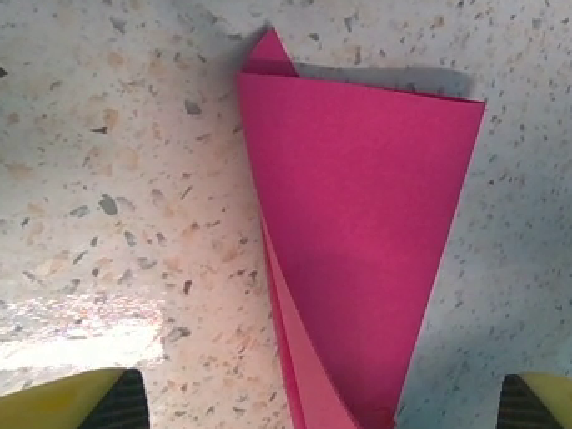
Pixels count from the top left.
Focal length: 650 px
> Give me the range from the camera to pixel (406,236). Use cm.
18.5 cm.
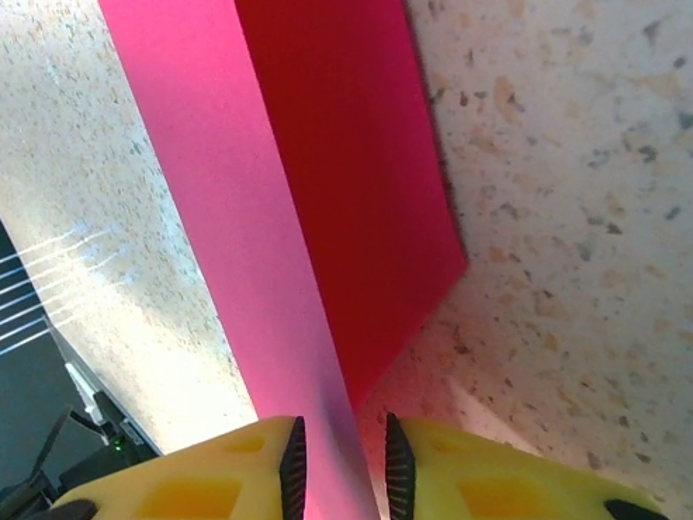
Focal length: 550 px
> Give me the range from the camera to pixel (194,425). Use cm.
29.5 cm.
